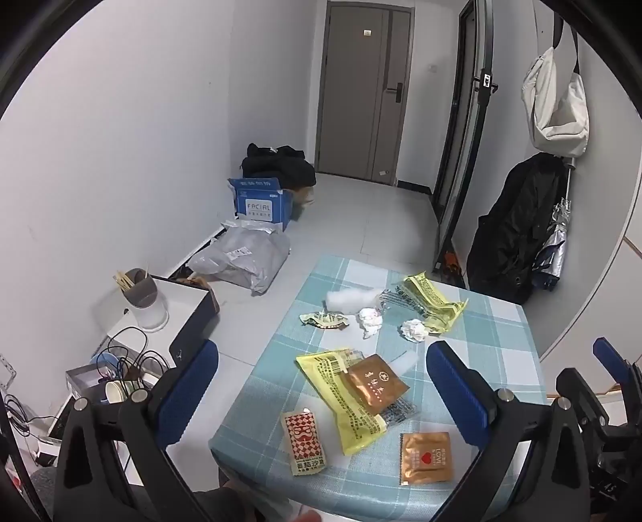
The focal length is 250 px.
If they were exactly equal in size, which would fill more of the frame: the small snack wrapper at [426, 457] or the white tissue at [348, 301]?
the small snack wrapper
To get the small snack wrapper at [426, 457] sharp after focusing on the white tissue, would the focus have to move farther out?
no
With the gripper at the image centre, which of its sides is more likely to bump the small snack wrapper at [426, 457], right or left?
right
